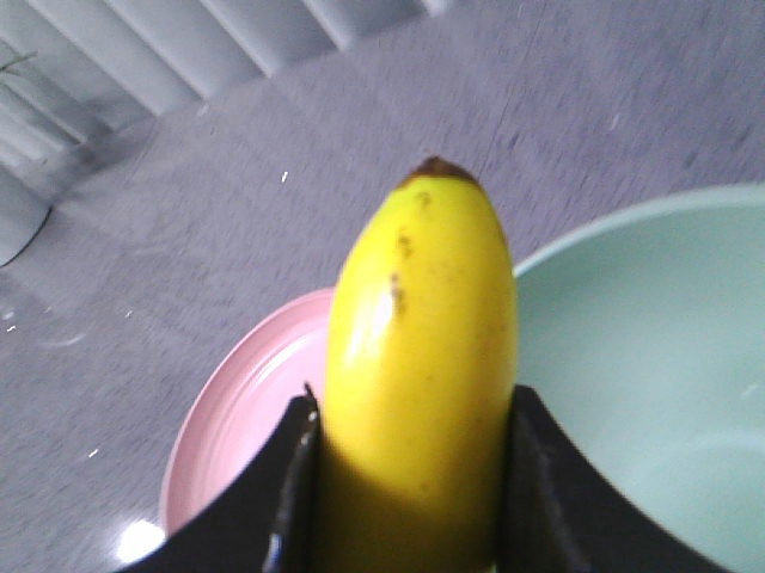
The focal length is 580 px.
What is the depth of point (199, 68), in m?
0.859
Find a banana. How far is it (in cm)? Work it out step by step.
Position in the image: (423, 322)
Edges: (328, 360), (513, 377)
Span in the image = √((513 − 328)² + (377 − 360)²) = 186 px
Actual span ≈ 3.0 cm
Depth = focal length × actual span / span in the image = 580 × 3.0 / 186 = 9.4 cm
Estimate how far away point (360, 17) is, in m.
0.672
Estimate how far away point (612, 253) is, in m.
0.213
